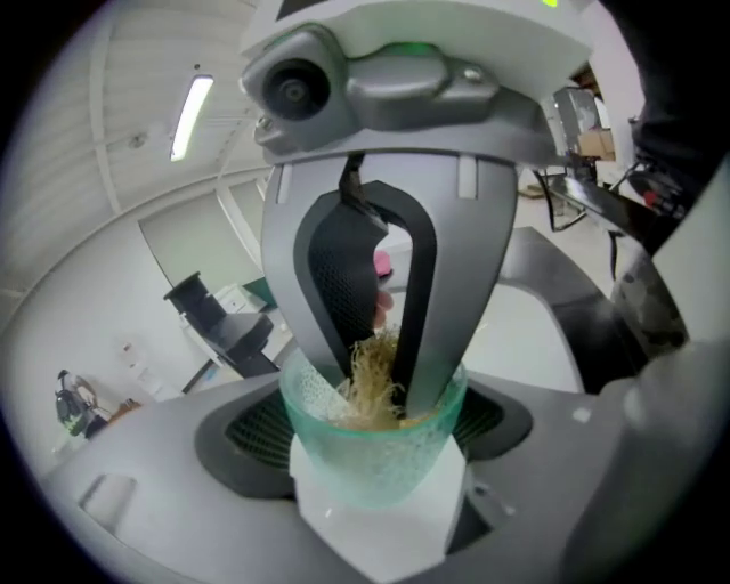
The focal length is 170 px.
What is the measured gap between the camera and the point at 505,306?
173 mm

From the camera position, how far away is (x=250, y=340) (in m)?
0.099

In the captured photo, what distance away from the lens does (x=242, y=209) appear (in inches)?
114.25

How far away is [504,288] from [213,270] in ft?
12.152

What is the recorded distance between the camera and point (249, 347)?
0.325ft

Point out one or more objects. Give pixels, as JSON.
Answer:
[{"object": "translucent green cup", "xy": [376, 462]}]

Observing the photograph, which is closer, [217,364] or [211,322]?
[211,322]

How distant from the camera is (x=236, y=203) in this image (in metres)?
2.796

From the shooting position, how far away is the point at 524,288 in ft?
0.581

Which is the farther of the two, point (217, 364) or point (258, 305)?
point (258, 305)

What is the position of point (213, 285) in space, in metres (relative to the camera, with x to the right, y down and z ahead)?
(-2.723, -0.065, 2.407)

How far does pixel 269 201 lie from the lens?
8.0 centimetres

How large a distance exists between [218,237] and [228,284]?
0.913 metres

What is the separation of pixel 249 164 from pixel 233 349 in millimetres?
4407

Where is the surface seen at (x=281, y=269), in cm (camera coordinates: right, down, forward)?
(-4.6, -1.0, 8.3)

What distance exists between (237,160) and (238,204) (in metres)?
0.922

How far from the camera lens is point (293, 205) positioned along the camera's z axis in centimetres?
7.9

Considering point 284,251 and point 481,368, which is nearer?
point 284,251
